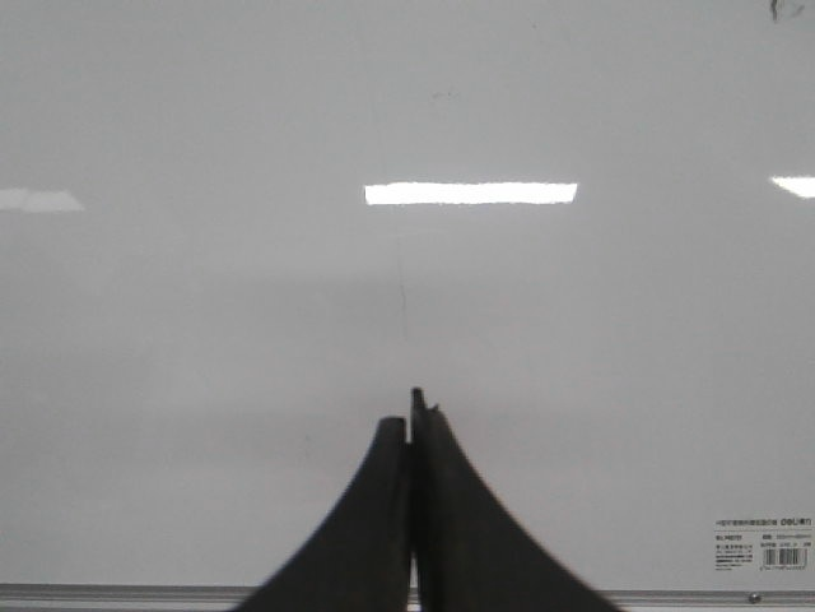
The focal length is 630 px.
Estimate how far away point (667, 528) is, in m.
0.328
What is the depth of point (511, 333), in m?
0.313
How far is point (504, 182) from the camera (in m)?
0.306
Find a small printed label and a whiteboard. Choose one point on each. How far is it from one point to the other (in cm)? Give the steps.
Small printed label: pixel (763, 547), depth ~ 33.0 cm
Whiteboard: pixel (192, 320), depth ~ 31.6 cm
Offset across the image ~ 31.7 cm
Depth offset = 33.0 - 31.6 = 1.4 cm
Straight-line distance = sqrt(offset across the image**2 + depth offset**2) = sqrt(31.7**2 + 1.4**2) = 31.7 cm
